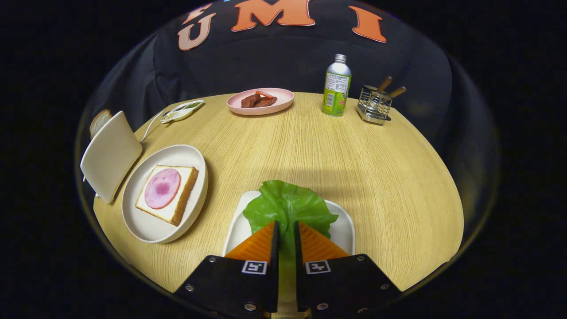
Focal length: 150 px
depth of the leafy greens seen at (288, 204)
Give it in millimeters. No need to be exact. Tell me briefly. Looks like 151 millimetres.
Which is closer to where the photo was taken from, the white tray seen at (343, 226) or the pink plate seen at (283, 97)? Tell me briefly. Should be the white tray.
Does the green bottle seen at (336, 86) sit beyond the 480 millimetres mark from the camera? Yes or no? No
What's the depth of the worktop seen at (354, 159) in this frame? Give it in millimeters. No need to be exact. Tell me briefly. It's roughly 242 millimetres from the lens.
closest to cam between the spot at (289, 79) and the small white dish seen at (181, 110)? Tell me briefly. The small white dish seen at (181, 110), it seems.
